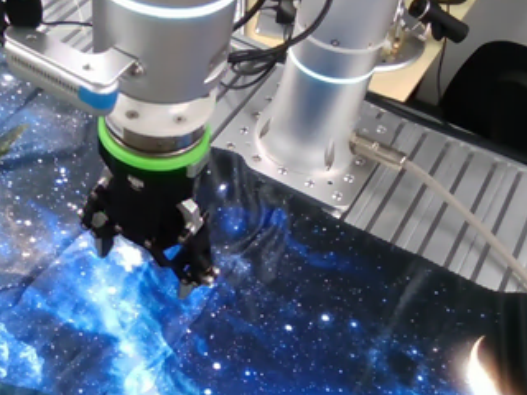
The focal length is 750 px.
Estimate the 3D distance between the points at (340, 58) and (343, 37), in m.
0.032
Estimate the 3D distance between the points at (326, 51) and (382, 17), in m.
0.081
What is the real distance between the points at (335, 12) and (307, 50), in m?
0.072
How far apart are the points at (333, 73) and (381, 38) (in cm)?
7.4
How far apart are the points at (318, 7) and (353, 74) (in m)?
0.105
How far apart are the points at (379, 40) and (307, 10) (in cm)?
10.3
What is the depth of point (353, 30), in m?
0.955
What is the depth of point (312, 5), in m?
0.967
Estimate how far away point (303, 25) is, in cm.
99.3
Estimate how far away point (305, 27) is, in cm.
99.1
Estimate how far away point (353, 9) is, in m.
0.934
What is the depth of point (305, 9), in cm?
98.2
